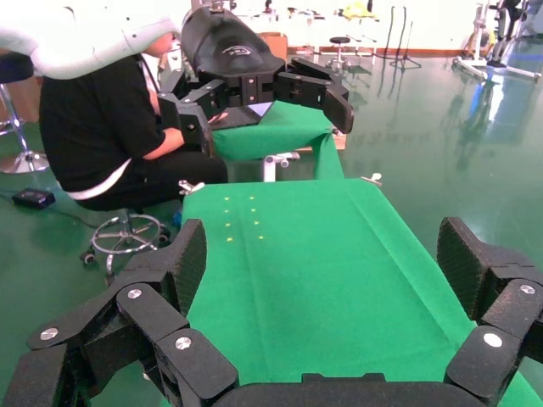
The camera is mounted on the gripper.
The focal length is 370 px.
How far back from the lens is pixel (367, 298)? 720 mm.
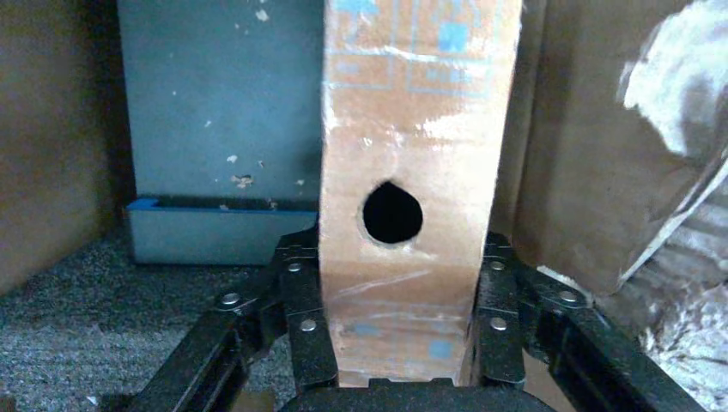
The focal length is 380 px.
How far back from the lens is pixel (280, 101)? 242 mm.
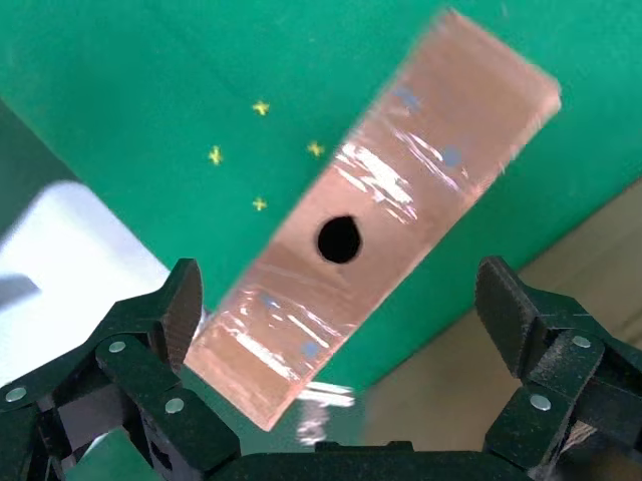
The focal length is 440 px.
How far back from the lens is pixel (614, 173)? 366 mm.
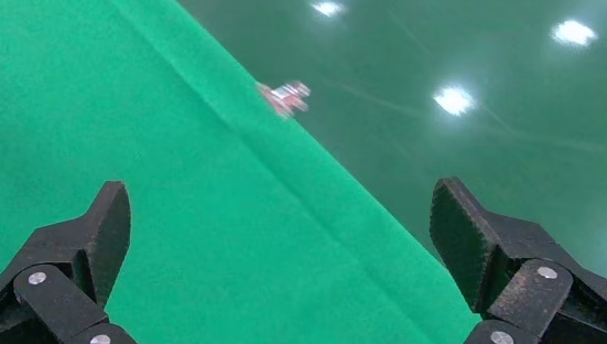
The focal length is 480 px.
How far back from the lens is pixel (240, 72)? 740 mm.
